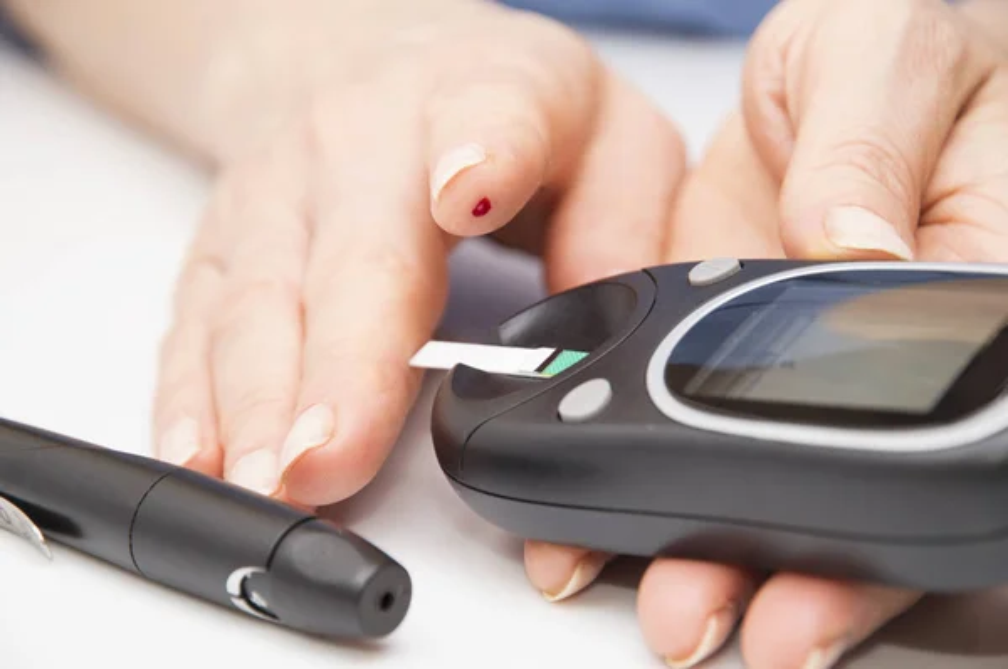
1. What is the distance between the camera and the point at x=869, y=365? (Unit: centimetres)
22.4 cm
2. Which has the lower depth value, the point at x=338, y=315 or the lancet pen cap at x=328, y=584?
the lancet pen cap at x=328, y=584
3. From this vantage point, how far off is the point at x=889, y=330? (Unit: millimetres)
230 mm
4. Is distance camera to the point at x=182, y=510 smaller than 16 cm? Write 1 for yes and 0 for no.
0
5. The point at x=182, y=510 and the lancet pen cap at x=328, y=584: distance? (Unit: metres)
0.026 m
